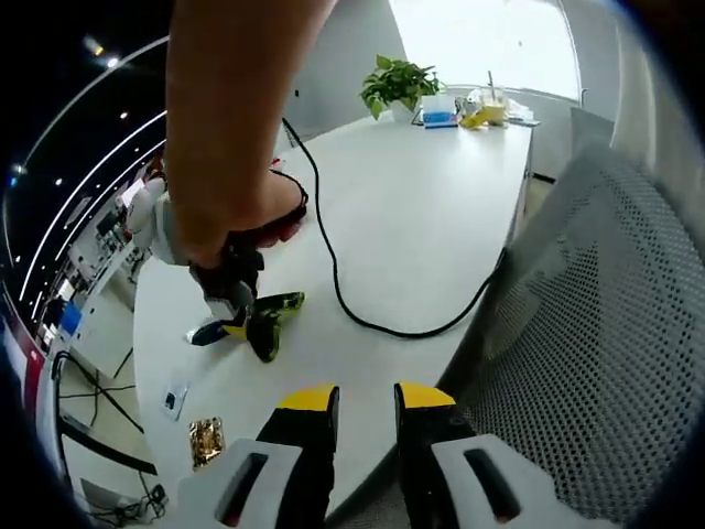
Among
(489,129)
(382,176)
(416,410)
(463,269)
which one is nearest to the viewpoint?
(416,410)

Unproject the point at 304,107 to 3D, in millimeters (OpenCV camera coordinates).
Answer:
(-847, -2472, 2596)

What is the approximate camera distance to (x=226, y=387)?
0.212 metres

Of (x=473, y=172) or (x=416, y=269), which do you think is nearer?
(x=416, y=269)

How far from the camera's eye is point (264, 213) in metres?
0.125

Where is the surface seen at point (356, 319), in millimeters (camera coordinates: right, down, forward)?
(-7, 40, 233)

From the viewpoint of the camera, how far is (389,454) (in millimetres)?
140

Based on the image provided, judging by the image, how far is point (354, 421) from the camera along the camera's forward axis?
16.5 cm

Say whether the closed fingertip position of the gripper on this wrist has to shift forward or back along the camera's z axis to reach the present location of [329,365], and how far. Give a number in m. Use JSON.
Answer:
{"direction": "forward", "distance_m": 0.082}

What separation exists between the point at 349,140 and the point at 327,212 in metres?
0.634

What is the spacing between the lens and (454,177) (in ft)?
1.302

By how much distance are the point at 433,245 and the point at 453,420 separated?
0.774ft

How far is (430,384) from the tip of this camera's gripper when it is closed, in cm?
8.2

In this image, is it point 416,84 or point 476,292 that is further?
point 416,84

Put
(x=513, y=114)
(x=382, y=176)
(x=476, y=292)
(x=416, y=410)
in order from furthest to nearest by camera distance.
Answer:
(x=513, y=114)
(x=382, y=176)
(x=476, y=292)
(x=416, y=410)

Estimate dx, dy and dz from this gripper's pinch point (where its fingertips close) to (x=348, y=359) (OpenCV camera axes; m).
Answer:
(-0.011, 0.024, 0.082)

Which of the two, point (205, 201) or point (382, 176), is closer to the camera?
point (205, 201)

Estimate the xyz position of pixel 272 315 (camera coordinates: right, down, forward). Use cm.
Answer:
(-10.4, 4.1, 25.0)

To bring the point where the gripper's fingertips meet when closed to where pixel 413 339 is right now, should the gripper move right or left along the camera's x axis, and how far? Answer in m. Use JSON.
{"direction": "right", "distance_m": 0.048}

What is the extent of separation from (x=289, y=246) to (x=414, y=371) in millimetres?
283

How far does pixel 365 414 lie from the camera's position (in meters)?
0.167

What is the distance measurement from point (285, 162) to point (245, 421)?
3.236 ft

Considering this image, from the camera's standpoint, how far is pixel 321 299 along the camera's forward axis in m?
0.268

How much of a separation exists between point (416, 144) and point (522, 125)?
58.3 cm

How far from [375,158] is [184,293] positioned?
22.96 inches

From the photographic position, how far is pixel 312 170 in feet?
2.150

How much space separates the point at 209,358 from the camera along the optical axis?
0.246 meters
